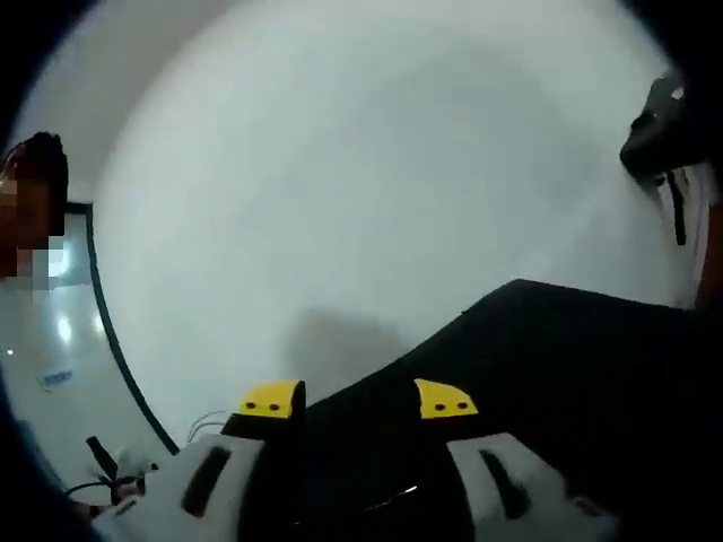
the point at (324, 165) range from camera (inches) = 17.0
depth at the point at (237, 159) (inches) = 18.5
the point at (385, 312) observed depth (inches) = 16.7
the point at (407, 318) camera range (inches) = 16.4
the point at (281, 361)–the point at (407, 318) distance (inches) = 11.1
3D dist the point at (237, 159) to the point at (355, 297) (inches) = 16.7
